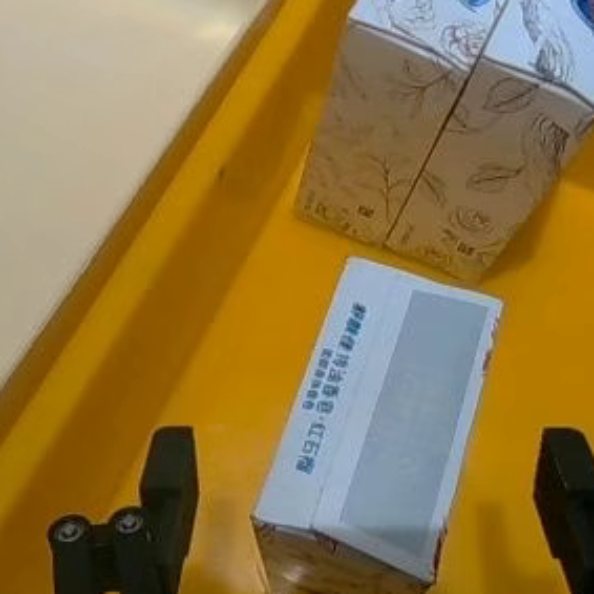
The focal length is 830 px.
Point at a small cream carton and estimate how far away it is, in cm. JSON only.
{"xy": [536, 95], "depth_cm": 21.0}
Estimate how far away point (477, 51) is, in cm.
21.2
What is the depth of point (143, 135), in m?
0.321
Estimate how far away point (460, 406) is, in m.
0.160
